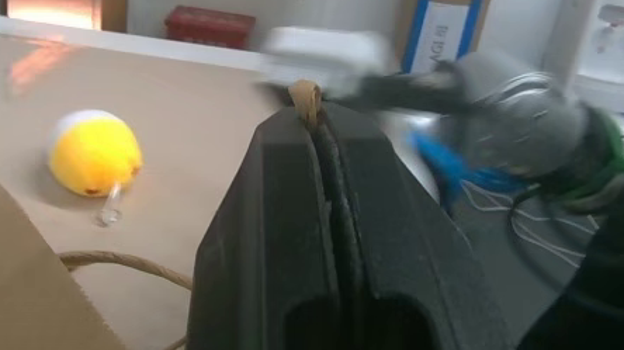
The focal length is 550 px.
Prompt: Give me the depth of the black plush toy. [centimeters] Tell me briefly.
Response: I don't see any black plush toy in this image.

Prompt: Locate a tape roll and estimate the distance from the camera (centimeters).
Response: I can't answer that: there isn't a tape roll in the photo.

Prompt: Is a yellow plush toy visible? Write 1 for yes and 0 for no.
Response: 1

